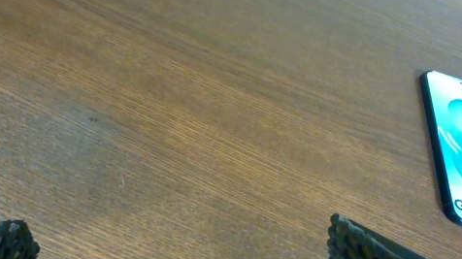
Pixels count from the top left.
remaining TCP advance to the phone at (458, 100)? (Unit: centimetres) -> About 20.4 cm
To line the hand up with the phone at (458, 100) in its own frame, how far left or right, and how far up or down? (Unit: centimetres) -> 25.9 cm right and 3.6 cm down
